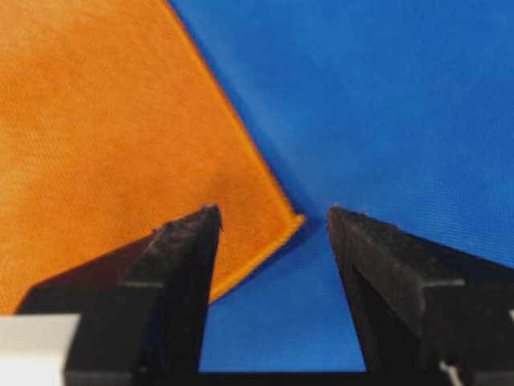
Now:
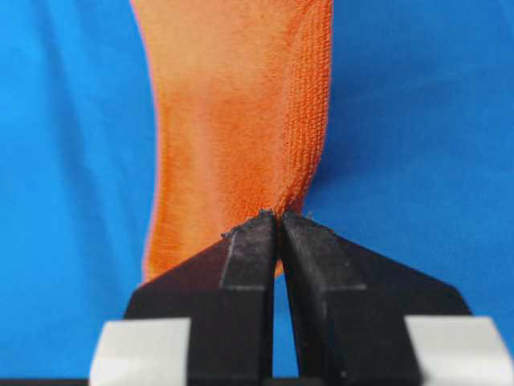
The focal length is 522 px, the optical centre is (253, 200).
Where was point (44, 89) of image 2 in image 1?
out of view
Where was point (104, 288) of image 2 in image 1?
out of view
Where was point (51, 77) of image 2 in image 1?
out of view
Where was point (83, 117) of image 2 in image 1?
out of view
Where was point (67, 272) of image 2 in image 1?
out of view
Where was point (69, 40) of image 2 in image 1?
out of view
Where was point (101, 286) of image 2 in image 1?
out of view
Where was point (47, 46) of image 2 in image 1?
out of view
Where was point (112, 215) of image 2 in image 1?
out of view
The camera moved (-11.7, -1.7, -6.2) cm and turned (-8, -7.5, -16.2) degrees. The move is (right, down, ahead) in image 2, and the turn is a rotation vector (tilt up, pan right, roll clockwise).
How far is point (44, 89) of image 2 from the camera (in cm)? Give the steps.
Same point in image 1: out of view, so can't triangulate
Depth ~ 33.5 cm
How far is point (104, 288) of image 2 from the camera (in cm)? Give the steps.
Same point in image 1: out of view, so can't triangulate
Depth ~ 30.5 cm
